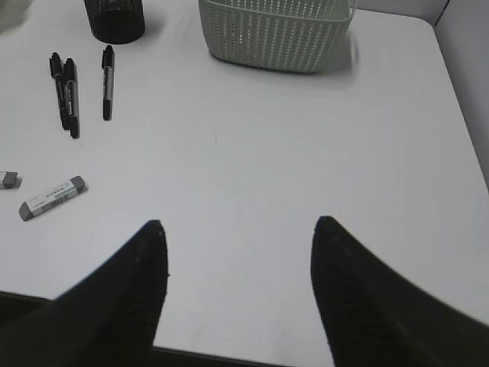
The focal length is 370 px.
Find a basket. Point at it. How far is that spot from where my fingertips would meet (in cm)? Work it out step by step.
Where the fingertips would meet: pixel (242, 248), depth: about 12.1 cm
Basket: pixel (279, 34), depth: about 46.6 cm
Forward = object depth - fingertip depth = 46.6 - 12.1 = 34.5 cm
Right of the fingertips: about 4.2 cm
Down from the fingertips: about -19.2 cm
Distance = sqrt(forward^2 + right^2 + down^2) = sqrt(34.5^2 + 4.2^2 + (-19.2)^2) = 39.7 cm
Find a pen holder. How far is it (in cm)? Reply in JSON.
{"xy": [116, 21], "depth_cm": 50.8}
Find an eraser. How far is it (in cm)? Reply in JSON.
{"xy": [66, 190], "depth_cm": 36.8}
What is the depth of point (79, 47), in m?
0.514
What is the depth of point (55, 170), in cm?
39.2
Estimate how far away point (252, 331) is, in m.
0.313
